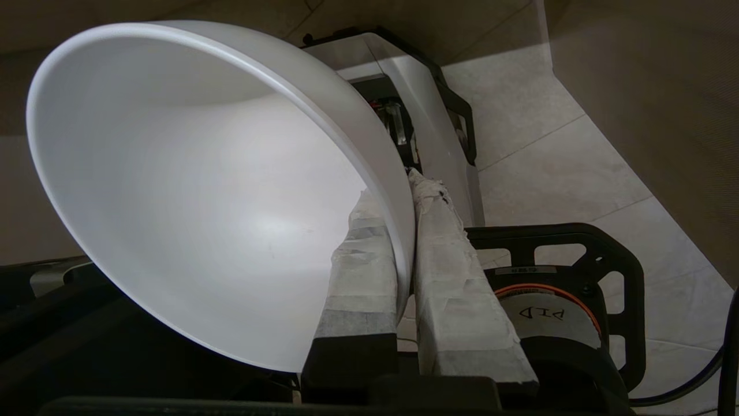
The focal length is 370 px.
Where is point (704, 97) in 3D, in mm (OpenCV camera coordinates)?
(268, -91, 296)

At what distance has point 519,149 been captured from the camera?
1.077 m

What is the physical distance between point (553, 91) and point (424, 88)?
418mm

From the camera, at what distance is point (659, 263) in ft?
4.238

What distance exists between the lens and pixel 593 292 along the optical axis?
0.870ft

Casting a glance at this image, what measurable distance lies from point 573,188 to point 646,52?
865mm

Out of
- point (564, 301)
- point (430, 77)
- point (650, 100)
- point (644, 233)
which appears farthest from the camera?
point (644, 233)

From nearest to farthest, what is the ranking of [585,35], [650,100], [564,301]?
1. [564,301]
2. [650,100]
3. [585,35]

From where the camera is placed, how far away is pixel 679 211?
38.2cm

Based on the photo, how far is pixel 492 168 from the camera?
1131 millimetres

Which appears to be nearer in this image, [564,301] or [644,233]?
[564,301]

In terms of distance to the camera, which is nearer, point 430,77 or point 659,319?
point 430,77

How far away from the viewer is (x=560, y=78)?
862mm

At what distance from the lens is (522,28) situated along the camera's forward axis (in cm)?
89.4

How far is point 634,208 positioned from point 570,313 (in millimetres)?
1183

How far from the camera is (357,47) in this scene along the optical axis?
75.7 centimetres

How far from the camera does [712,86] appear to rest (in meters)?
0.284

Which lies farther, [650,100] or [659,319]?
[659,319]

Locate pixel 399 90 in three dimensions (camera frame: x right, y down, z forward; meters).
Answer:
(0.058, -0.253, 0.782)

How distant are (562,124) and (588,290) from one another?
898 millimetres

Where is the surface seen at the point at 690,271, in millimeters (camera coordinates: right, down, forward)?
(1118, 213, 1289)

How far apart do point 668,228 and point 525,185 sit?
49.9cm

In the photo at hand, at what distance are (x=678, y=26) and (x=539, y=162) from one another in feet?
2.739
